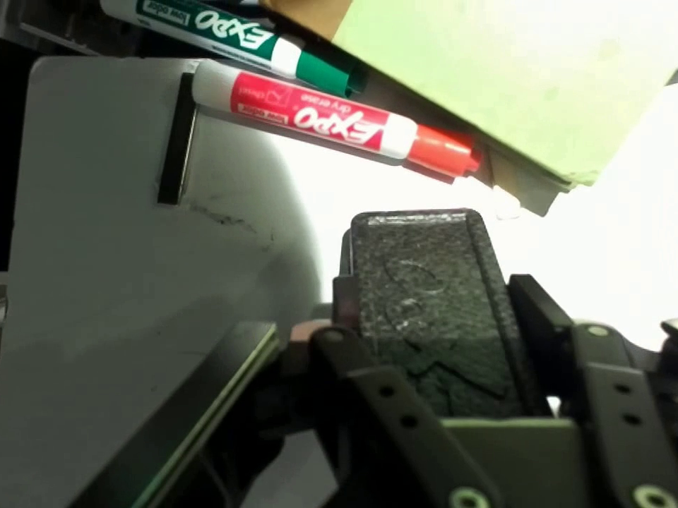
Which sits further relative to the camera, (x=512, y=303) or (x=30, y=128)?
(x=30, y=128)

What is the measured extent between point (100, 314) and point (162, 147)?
0.080m

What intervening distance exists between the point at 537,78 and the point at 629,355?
0.107 m

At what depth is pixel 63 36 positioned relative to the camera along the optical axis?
0.234 m

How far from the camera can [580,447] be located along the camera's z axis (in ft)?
0.292

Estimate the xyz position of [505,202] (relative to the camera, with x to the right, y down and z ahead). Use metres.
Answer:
(0.069, -0.021, 0.212)

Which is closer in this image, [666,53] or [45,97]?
[666,53]

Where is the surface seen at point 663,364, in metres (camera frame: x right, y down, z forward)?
(0.074, 0.025, 0.118)

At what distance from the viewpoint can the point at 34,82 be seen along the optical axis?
9.44 inches

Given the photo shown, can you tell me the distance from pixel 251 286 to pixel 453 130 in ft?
0.352

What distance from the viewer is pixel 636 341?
8.15 inches

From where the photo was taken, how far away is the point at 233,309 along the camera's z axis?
229mm

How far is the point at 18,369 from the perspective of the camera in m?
0.239

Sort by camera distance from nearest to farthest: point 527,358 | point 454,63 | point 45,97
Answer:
point 527,358 → point 454,63 → point 45,97

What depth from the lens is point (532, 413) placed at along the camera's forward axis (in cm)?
12.7

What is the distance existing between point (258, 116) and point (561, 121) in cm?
11.6

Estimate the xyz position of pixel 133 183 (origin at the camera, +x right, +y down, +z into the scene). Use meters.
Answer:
(-0.091, -0.031, 0.232)

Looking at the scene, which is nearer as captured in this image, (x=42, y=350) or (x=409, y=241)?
(x=409, y=241)

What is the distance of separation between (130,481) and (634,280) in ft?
0.652

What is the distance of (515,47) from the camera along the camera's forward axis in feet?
0.590

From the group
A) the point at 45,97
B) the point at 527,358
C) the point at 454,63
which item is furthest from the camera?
the point at 45,97

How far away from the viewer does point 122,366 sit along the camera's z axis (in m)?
0.234

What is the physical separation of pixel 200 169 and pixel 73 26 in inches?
3.44
